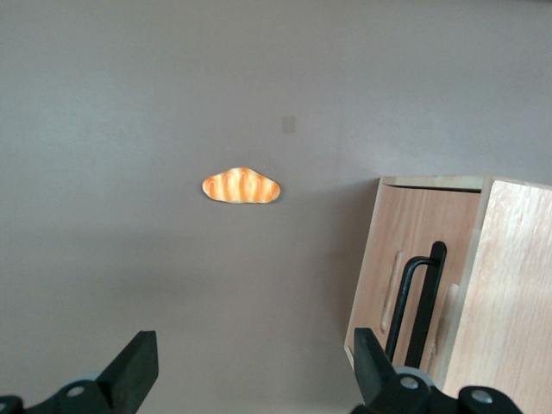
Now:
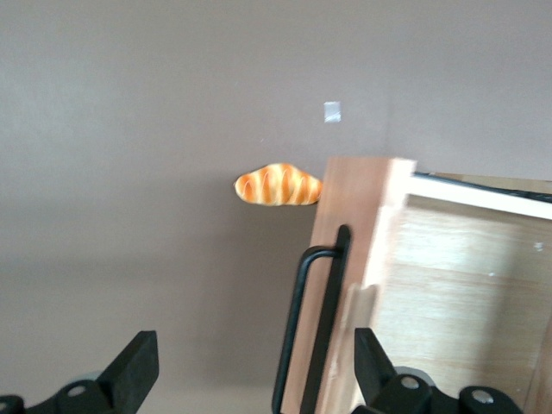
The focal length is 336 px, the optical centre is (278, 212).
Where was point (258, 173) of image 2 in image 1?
[220, 176]
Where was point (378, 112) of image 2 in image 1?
[330, 124]
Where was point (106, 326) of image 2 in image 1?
[100, 299]
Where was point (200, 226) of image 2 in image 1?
[177, 219]
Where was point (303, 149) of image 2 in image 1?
[263, 156]
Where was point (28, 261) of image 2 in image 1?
[45, 242]
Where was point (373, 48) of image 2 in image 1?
[325, 70]
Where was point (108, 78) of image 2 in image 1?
[108, 100]
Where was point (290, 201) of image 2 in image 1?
[248, 199]
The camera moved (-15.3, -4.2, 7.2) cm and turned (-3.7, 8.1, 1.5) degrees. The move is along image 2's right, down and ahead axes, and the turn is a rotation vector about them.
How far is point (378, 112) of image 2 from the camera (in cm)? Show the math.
In image 1: (330, 124)
Lens distortion: small
With the camera's turn undone = (330, 124) rotated by (3.7, -8.1, -1.5) degrees = (280, 101)
Parallax in x = 280 - 378 = -98 px
Pixels from centre = 280 - 278 = 2 px
Depth = (focal length * move right - pixels from centre * move ahead) / parallax = (336 * (-15.3) - 2 * 7.2) / (-98) = (-5140.8 - 14.4) / (-98) = -5155.2 / (-98) = 52.6 cm
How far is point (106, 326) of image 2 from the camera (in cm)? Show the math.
In image 1: (100, 299)
Lens distortion: small
With the camera's turn undone = (100, 299) rotated by (3.7, -8.1, -1.5) degrees = (40, 289)
Parallax in x = 40 - 106 = -66 px
Pixels from centre = 40 - 278 = -238 px
Depth = (focal length * move right - pixels from centre * move ahead) / parallax = (336 * (-15.3) - (-238) * 7.2) / (-66) = (-5140.8 - (-1713.6)) / (-66) = -3427.2 / (-66) = 51.9 cm
